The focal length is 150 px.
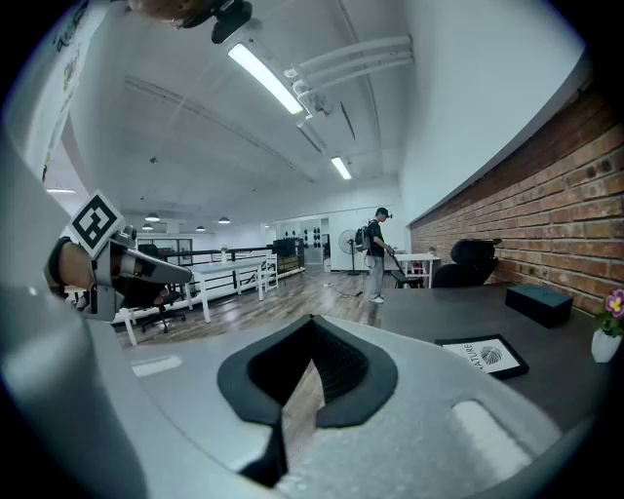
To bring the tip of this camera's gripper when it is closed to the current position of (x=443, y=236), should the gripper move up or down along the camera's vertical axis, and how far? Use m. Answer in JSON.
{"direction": "up", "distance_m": 0.131}

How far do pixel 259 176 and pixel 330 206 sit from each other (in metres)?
2.209

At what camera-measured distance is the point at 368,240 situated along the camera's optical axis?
2124mm

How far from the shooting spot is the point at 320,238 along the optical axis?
15.528ft

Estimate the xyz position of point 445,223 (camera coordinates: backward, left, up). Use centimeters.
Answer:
(-136.3, -153.0, 22.1)

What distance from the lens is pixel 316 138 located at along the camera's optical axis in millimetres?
2065

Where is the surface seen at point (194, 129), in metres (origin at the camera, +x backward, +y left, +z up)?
(-1.751, 2.013, 1.951)

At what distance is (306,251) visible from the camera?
4808 mm

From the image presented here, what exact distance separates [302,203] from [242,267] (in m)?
3.029

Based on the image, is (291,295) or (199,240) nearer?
(291,295)

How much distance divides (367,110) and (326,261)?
12.876ft

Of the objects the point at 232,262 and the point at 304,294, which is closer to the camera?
the point at 232,262

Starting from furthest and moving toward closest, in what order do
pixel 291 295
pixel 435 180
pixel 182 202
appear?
pixel 182 202 > pixel 291 295 > pixel 435 180

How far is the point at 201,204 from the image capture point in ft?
15.798

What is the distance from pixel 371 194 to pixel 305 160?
206.2 cm

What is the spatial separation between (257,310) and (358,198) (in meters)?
3.782

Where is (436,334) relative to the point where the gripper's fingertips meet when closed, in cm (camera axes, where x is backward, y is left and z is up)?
(-19.2, -34.9, -20.1)

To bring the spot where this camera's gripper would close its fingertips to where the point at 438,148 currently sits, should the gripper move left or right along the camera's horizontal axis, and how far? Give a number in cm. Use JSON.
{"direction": "right", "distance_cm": 117.8}

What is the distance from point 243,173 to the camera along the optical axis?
3547mm

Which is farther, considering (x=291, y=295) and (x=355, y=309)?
(x=291, y=295)

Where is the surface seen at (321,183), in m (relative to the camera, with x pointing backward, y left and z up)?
(-4.486, -0.288, 1.868)

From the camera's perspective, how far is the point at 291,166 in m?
3.388

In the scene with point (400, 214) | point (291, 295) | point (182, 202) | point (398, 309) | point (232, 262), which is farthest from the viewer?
point (182, 202)

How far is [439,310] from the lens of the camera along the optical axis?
16.48 inches

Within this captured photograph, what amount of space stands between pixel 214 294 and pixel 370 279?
2775mm

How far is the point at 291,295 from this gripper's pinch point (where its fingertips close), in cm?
274.7

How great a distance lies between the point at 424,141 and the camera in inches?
49.73
